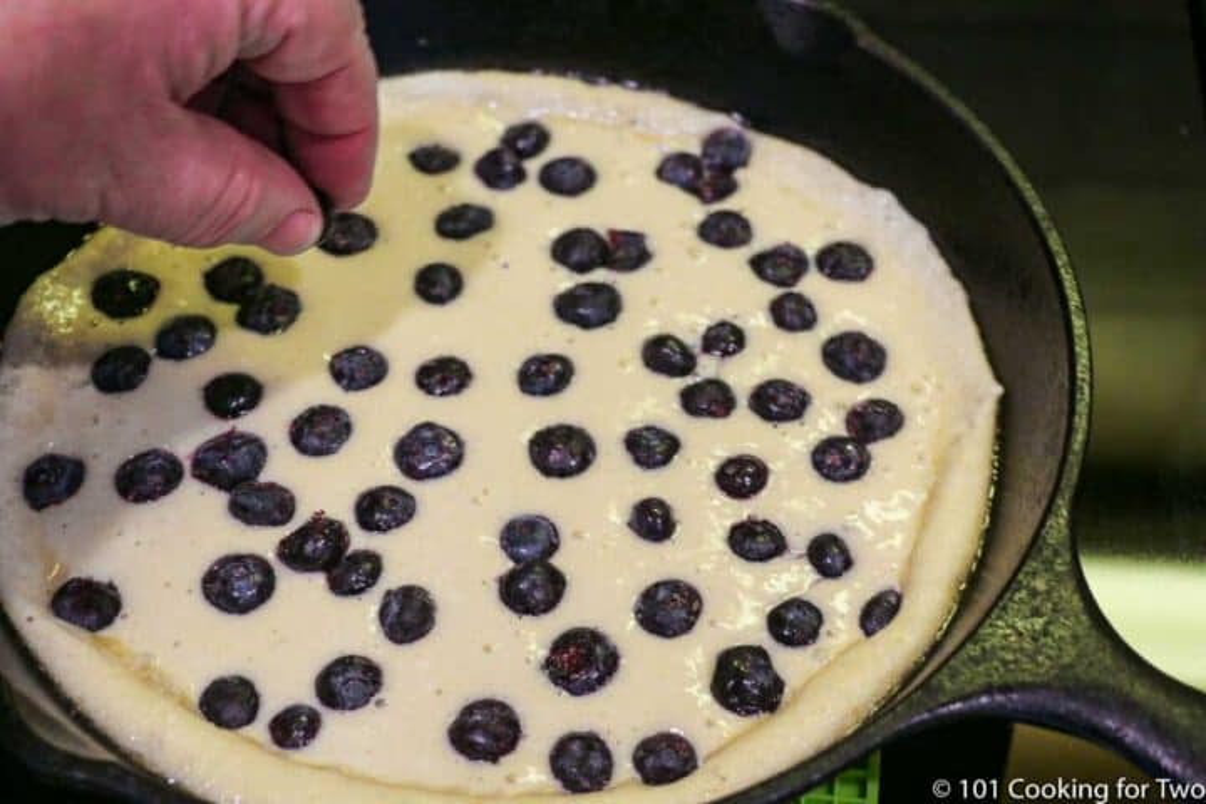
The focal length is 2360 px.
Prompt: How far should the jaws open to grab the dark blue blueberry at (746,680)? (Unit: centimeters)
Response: The dark blue blueberry at (746,680) has a width of 1.5 cm.

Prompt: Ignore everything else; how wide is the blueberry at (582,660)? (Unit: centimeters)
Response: A gripper closing on the blueberry at (582,660) needs an opening of about 1.5 cm.

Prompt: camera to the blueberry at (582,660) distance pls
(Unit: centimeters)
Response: The distance between the lens and the blueberry at (582,660) is 46.1 cm.

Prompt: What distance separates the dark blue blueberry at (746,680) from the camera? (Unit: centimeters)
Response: The range from the camera to the dark blue blueberry at (746,680) is 45.7 cm.

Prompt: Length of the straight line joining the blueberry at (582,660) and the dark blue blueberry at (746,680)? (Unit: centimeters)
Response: In the real scene, the blueberry at (582,660) and the dark blue blueberry at (746,680) are separated by 3.2 cm, point to point.

